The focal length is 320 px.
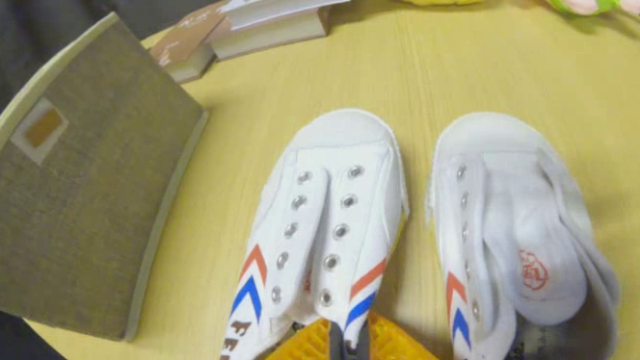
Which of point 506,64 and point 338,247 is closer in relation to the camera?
point 338,247

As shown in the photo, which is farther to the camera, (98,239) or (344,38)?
(344,38)

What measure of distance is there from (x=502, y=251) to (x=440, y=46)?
259mm

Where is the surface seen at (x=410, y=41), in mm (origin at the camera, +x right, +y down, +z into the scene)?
(92, -171, 299)

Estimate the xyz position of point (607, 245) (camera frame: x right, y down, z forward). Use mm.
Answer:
(174, 44, 129)

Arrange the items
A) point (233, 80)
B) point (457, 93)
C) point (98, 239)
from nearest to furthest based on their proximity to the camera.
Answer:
point (98, 239) < point (457, 93) < point (233, 80)

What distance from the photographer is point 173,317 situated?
0.697 ft

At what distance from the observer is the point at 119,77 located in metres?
0.21

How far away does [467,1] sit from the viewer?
31.1 centimetres

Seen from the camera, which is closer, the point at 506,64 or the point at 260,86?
the point at 506,64

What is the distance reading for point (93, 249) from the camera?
0.19 metres

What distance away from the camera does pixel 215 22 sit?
43.1 centimetres

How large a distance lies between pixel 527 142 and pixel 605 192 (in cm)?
8.2

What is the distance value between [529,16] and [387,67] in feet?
0.72

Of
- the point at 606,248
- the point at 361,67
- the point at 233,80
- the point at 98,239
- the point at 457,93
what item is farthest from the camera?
the point at 233,80

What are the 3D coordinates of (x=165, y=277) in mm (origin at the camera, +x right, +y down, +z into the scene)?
(-135, 93, 236)

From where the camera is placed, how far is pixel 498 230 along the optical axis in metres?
0.12

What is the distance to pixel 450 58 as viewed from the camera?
266 millimetres

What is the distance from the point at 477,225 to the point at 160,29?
1032 millimetres

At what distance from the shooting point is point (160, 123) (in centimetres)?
27.0

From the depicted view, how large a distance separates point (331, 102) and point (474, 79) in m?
0.13

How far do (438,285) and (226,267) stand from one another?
150mm

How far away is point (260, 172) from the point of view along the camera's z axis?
258 millimetres
